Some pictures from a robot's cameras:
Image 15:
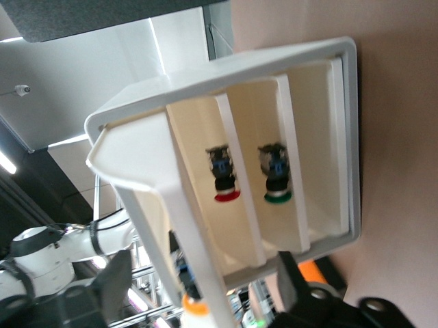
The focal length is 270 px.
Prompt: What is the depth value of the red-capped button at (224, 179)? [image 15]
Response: 377 millimeters

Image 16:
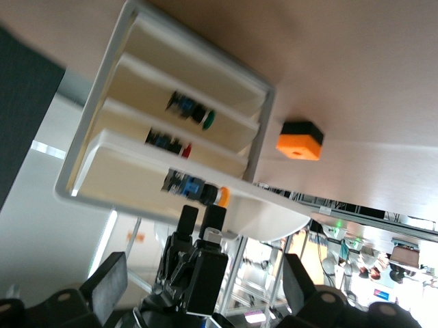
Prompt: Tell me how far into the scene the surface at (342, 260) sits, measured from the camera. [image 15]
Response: 471 millimeters

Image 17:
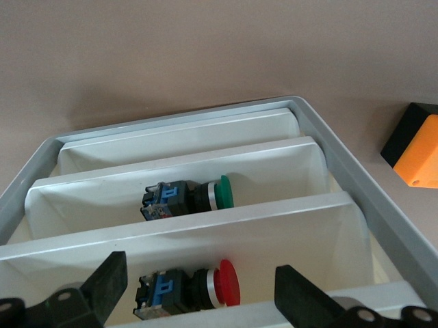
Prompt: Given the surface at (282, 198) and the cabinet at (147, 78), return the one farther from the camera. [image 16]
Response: The cabinet at (147, 78)

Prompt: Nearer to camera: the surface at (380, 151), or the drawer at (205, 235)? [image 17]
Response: The drawer at (205, 235)

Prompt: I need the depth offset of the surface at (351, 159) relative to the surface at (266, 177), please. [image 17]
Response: -43 millimeters

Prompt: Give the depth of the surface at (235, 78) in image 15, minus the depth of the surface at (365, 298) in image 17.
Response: 131 millimeters

